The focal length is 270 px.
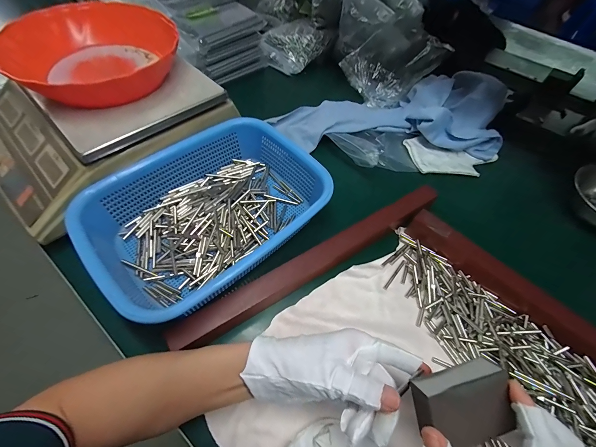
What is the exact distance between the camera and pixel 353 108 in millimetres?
527

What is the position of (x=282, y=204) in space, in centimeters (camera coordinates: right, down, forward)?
(-2.4, -2.9, 41.9)

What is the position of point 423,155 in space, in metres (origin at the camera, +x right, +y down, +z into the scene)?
(0.224, -0.121, 0.490)

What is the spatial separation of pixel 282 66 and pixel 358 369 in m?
0.634

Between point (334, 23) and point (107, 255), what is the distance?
0.651 metres

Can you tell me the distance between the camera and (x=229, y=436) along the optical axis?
0.872 ft

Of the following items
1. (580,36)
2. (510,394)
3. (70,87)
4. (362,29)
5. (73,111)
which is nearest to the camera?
(510,394)

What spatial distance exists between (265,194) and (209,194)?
0.082 meters

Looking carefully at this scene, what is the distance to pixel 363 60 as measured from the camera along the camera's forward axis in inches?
21.74

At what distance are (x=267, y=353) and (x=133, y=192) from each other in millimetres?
280

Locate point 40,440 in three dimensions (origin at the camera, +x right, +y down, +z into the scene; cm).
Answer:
(-19.6, 16.5, 20.9)

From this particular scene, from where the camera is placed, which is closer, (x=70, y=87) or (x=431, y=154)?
(x=70, y=87)

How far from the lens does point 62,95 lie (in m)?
0.316

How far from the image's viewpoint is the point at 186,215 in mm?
385

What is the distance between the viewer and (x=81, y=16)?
15.45 inches

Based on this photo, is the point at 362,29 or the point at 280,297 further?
the point at 362,29

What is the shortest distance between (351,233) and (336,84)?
0.492 m

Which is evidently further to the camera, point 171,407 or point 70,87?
point 70,87

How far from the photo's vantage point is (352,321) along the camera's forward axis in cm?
33.4

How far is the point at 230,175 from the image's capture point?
445mm

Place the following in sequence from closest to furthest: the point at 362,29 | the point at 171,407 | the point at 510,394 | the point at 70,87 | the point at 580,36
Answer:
the point at 510,394 < the point at 171,407 < the point at 70,87 < the point at 362,29 < the point at 580,36

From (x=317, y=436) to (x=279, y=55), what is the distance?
689 millimetres

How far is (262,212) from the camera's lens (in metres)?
0.405
